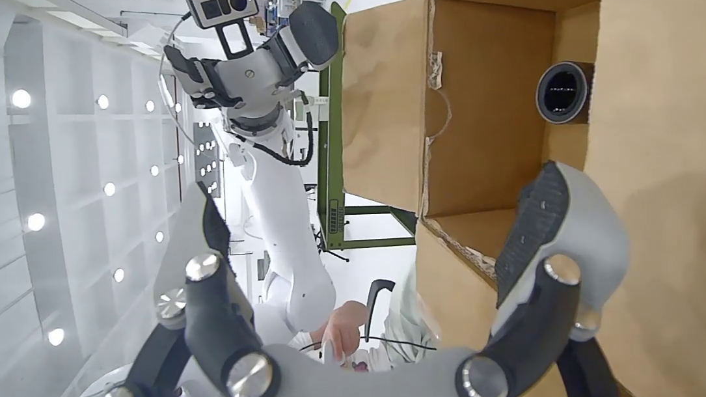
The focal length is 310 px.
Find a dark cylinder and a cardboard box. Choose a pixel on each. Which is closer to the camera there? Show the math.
Dark cylinder: pixel (562, 95), depth ≈ 25.9 cm
Cardboard box: pixel (692, 140), depth ≈ 10.2 cm
Compare the depths: 10.2 < 25.9
Closer to the camera: cardboard box
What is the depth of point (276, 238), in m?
0.461
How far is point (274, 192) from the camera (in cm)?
43.8
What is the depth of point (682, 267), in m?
0.108
